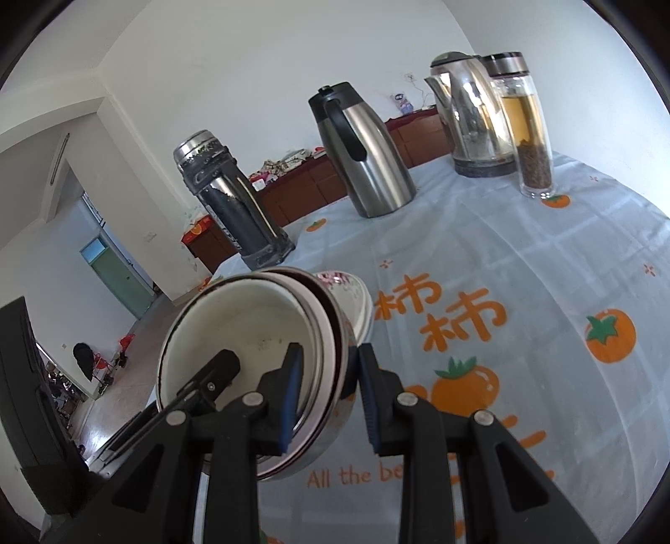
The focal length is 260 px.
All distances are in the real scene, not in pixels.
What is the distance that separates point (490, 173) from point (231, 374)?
0.50 m

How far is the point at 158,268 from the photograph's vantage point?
129.14 inches

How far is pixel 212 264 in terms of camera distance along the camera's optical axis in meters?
2.65

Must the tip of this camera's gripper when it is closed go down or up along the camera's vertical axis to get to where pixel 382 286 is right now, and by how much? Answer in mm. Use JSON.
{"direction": "up", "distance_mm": 37}

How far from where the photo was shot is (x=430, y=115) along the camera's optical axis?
5.233ft

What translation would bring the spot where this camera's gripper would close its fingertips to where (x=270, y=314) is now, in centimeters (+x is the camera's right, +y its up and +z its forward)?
(-3.5, 1.9, 2.2)

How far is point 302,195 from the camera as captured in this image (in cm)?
213.8

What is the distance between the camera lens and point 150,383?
2.30m

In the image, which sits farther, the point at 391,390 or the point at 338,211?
the point at 338,211

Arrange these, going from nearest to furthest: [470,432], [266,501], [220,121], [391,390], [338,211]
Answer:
[470,432] → [391,390] → [266,501] → [338,211] → [220,121]

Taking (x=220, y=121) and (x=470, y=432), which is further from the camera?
(x=220, y=121)

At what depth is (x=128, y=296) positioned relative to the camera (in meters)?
4.53

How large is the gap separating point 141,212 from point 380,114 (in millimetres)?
3144

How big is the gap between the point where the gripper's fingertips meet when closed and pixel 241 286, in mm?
65

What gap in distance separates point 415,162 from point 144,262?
3.90 m

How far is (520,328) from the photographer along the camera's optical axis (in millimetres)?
172

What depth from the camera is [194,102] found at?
6.199ft

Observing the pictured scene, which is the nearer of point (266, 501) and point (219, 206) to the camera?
point (266, 501)

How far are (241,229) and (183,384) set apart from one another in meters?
0.41

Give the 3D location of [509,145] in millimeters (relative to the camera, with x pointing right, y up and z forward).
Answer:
(332, 257, 327)

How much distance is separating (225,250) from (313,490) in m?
2.65

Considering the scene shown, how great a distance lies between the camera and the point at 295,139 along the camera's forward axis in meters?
2.16

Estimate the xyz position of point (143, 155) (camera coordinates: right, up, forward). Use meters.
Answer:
(-2.211, 1.576, 2.185)

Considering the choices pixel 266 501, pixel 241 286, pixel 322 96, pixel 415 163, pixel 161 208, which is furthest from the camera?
pixel 161 208

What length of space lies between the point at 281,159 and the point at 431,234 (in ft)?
7.76

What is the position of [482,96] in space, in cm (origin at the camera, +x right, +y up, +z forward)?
(27.3, 33.4, 29.5)

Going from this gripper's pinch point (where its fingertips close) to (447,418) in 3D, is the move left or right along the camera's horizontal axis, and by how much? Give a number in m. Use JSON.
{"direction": "right", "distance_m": 0.038}
